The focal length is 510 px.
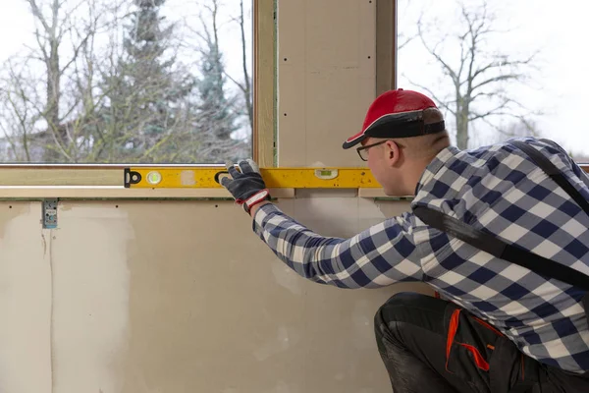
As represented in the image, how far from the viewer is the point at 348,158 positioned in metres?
1.72

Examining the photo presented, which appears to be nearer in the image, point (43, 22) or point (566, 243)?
point (566, 243)

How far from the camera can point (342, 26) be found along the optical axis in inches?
66.6

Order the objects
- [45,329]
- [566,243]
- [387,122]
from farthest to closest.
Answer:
1. [45,329]
2. [387,122]
3. [566,243]

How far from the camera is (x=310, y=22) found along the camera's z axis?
169 cm

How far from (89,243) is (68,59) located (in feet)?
2.15

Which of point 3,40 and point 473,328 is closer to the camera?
point 473,328

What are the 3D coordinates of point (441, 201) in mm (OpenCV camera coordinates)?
(315, 12, 1099)

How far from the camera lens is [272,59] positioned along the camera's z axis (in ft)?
5.75

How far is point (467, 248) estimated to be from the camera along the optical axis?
1083 mm

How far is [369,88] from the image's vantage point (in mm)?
1703

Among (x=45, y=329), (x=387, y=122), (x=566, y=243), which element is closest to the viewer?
(x=566, y=243)

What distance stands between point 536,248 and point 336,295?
80 centimetres

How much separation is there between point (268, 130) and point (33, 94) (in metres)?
0.84

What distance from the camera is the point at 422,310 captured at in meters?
1.44

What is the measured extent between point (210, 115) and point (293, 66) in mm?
357

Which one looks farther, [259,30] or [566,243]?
[259,30]

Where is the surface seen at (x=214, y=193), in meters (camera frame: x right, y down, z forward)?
(-0.26, -0.01, 1.66)

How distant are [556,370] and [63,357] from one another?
1473 millimetres

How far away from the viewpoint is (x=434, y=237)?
1.10 m

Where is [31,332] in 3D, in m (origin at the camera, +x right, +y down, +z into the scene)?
(-0.87, 0.45, 1.69)

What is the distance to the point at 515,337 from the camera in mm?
1197

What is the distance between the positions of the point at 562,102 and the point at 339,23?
3.06 ft
